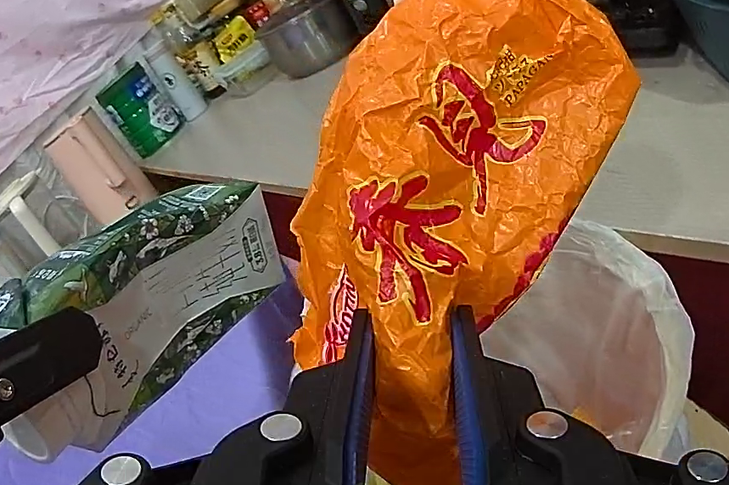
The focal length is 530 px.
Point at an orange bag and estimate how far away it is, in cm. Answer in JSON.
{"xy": [478, 111], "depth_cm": 12.8}
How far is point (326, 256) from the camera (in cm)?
13.2
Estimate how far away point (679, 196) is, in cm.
31.7
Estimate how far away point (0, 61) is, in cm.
84.3
